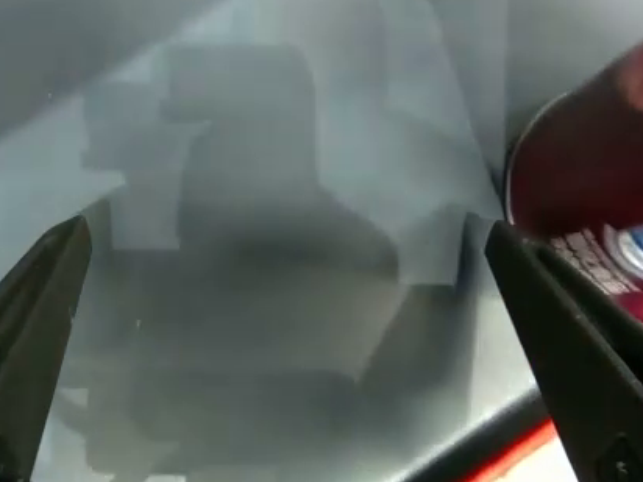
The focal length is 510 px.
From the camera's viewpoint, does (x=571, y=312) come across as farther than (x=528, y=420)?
No

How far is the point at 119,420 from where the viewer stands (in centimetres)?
12.9

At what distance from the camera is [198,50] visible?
0.497 feet

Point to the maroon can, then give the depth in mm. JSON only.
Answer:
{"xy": [629, 173], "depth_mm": 100}

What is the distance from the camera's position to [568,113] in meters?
0.122

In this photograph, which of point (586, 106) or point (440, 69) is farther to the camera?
point (440, 69)

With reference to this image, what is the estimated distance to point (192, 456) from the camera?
12.9 cm

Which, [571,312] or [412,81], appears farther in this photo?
[412,81]

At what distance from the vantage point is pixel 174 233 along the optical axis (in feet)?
0.460

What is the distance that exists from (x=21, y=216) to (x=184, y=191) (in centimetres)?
4.8

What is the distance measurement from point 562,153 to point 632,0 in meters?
0.067

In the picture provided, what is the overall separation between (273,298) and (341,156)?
0.044m

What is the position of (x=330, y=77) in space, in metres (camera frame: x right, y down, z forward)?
(0.002, -0.047, 0.152)

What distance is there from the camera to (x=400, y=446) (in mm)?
134

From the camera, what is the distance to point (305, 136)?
0.488 ft

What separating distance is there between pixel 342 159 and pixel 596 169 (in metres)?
0.063

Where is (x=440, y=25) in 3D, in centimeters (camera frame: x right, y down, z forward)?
(3.3, -6.0, 15.1)

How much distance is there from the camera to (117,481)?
0.126 metres
